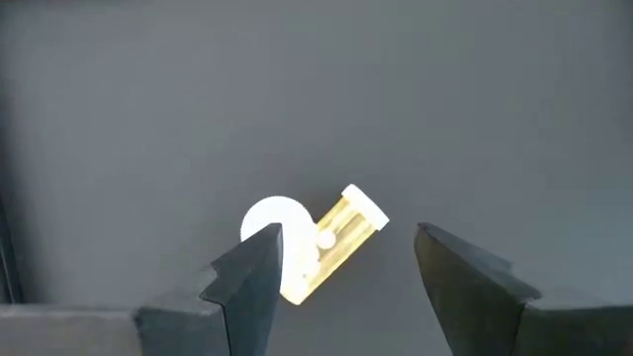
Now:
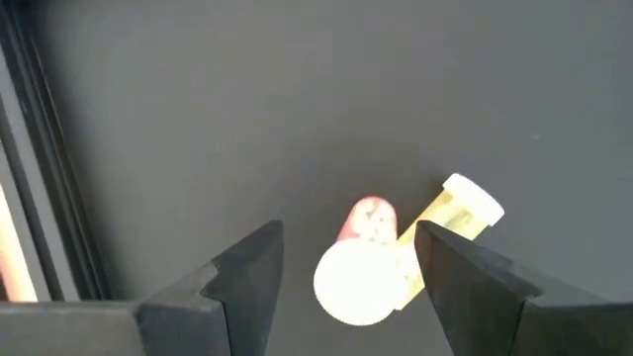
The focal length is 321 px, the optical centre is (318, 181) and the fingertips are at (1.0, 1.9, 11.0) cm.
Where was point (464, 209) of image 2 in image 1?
[357, 214]
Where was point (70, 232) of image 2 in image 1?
out of view
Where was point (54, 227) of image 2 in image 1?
out of view
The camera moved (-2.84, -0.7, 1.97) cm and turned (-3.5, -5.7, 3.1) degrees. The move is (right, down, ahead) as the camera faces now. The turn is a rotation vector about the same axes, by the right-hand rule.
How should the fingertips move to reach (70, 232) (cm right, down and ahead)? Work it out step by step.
In image 1: out of view, so can't triangulate
Estimated depth ≈ 14.6 cm
Right of the camera = (x - centre x) · depth / focal length = (70 - 318) · 14.6 / 321 = -11.3 cm
Down from the camera = (y - centre y) · depth / focal length = (232 - 181) · 14.6 / 321 = 2.3 cm
Offset = (right, down, depth) - fingertips = (-11.3, 2.3, 14.6) - (1.0, 1.9, 11.0) = (-12.3, 0.4, 3.6) cm
Between the fingers? no
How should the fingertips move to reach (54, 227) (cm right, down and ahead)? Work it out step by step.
In image 1: out of view, so can't triangulate
Estimated depth ≈ 14.1 cm
Right of the camera ≈ -11.8 cm
Down from the camera ≈ 2.1 cm
Offset = (right, down, depth) - fingertips = (-11.8, 2.1, 14.1) - (1.0, 1.9, 11.0) = (-12.8, 0.2, 3.1) cm
Between the fingers? no
